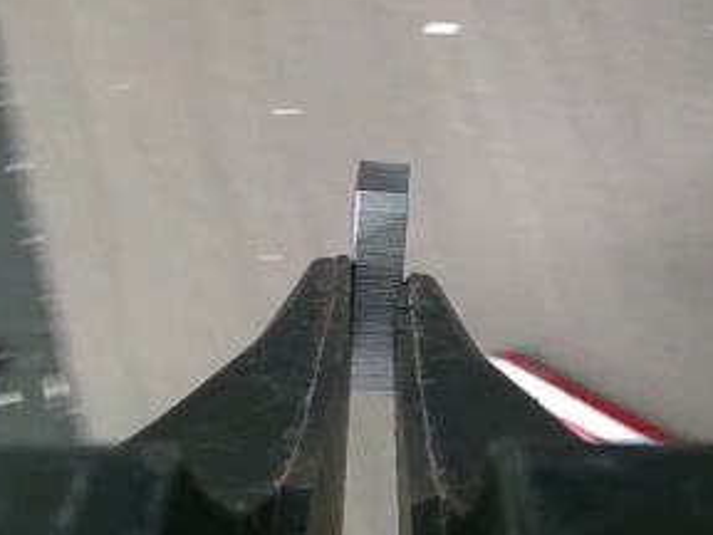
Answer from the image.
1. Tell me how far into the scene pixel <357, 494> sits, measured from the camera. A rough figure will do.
322 mm
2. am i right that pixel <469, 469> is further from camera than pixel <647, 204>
no
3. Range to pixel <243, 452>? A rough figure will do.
82 mm
